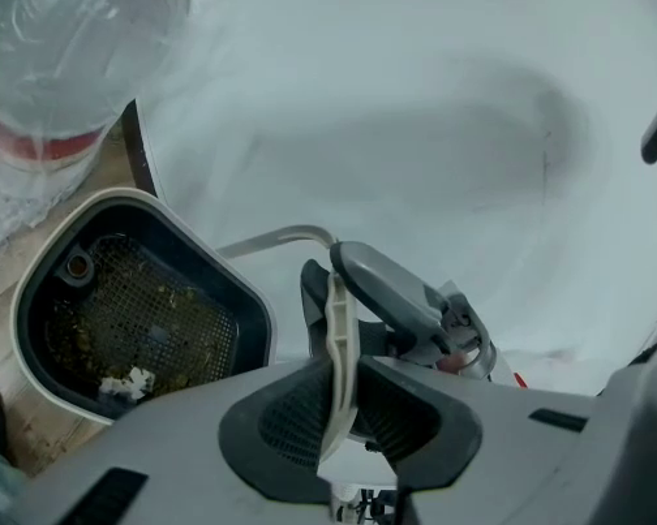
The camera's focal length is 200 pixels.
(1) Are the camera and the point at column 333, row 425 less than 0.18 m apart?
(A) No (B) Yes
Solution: (B) Yes
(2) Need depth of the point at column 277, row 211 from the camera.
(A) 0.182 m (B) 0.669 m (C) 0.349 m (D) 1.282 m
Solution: (C) 0.349 m
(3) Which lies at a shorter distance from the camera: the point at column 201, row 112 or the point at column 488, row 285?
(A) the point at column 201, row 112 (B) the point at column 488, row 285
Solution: (A) the point at column 201, row 112
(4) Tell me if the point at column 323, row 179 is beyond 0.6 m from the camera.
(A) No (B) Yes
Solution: (A) No
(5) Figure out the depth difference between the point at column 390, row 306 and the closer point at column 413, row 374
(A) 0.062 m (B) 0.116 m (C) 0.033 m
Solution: (C) 0.033 m
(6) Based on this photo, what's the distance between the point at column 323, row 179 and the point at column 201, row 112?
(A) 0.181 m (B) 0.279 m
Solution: (B) 0.279 m
